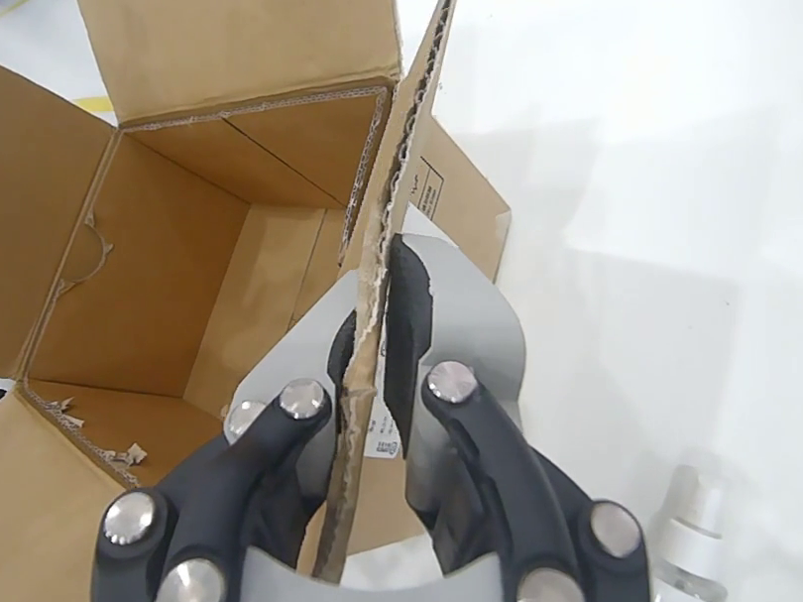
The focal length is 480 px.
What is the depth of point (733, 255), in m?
0.26
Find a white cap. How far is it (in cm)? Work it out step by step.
Pixel: (689, 542)
Edges: (685, 569), (711, 474)
Apparent span = √((711 - 685)² + (569 - 474)²) = 98 px
True span ≈ 4.8 cm
Distance = focal length × true span / apparent span = 480 × 4.8 / 98 = 23.5 cm
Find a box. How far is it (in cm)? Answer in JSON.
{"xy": [125, 270], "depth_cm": 40.8}
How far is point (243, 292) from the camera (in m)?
0.47
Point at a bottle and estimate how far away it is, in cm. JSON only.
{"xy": [689, 600], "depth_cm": 20.5}
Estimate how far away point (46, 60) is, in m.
3.31
